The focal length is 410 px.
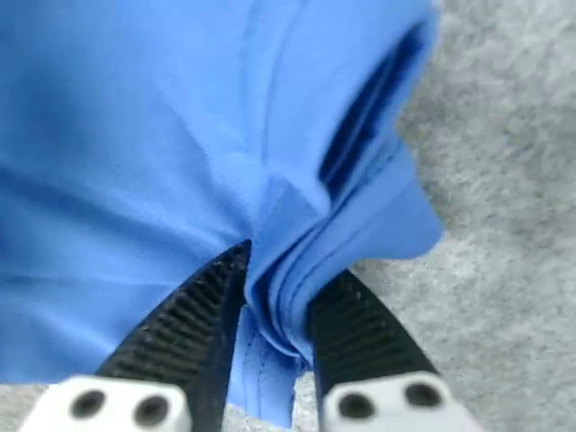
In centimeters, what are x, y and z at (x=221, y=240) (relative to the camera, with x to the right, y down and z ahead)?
(-1.8, 0.9, 12.0)

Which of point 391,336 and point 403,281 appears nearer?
point 391,336

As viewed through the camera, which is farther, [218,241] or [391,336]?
[218,241]

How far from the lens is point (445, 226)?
11.2 cm

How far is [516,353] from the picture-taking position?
13.8 centimetres

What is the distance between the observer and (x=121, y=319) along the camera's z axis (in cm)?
14.6

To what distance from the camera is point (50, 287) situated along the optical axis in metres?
0.144

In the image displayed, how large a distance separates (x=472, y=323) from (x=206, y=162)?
0.098m

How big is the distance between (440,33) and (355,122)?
2.5cm

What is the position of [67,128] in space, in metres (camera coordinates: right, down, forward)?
(-0.055, -0.021, 0.104)

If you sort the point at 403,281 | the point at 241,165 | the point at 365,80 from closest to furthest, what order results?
the point at 365,80 → the point at 241,165 → the point at 403,281

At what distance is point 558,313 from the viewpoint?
126 millimetres

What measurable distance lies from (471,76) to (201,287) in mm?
80

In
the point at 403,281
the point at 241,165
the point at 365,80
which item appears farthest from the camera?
the point at 403,281

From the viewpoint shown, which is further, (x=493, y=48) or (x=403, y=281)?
(x=403, y=281)

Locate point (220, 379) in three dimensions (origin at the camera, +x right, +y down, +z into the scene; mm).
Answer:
(-15, 39, 94)

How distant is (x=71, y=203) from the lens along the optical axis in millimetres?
119

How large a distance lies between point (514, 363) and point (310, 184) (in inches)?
4.08

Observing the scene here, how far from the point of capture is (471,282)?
4.81 inches

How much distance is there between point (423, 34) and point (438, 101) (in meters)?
0.018

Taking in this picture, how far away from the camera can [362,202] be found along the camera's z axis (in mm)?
100

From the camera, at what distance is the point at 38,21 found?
3.50 inches
